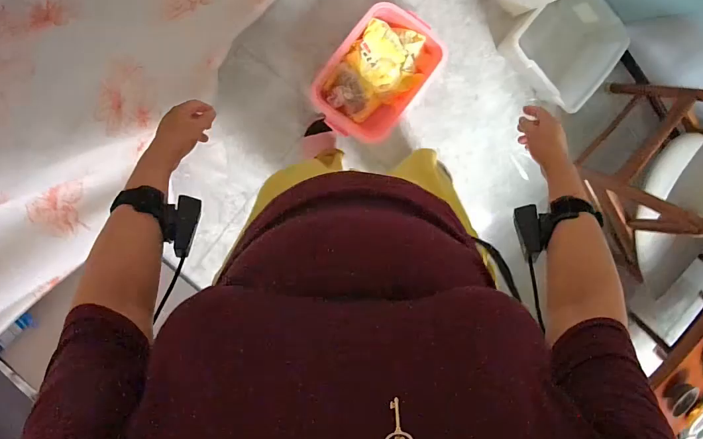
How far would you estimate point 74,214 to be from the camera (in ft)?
2.427

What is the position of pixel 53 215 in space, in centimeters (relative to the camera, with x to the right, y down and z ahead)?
(-63.4, -0.2, 69.9)

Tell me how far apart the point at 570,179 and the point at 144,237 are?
53.9 cm

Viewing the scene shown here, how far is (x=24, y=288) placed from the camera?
0.586 metres

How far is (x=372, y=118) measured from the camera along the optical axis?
1.212m

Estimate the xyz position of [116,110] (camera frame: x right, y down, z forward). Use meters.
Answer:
(-0.447, -0.205, 0.660)

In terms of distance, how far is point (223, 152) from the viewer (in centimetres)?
127.2

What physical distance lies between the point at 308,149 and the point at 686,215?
3.668ft

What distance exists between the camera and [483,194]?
1.339m

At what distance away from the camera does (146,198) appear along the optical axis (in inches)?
16.68

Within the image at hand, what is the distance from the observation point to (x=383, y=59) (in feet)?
3.581

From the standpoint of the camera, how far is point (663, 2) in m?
0.773

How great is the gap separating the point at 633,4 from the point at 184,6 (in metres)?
1.195

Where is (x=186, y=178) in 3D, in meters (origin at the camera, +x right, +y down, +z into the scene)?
(-0.553, -0.136, 1.284)

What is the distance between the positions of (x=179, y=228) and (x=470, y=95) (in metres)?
1.105

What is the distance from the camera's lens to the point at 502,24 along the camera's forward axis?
1.164m

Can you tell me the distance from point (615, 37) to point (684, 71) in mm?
273

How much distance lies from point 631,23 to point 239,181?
1403 mm
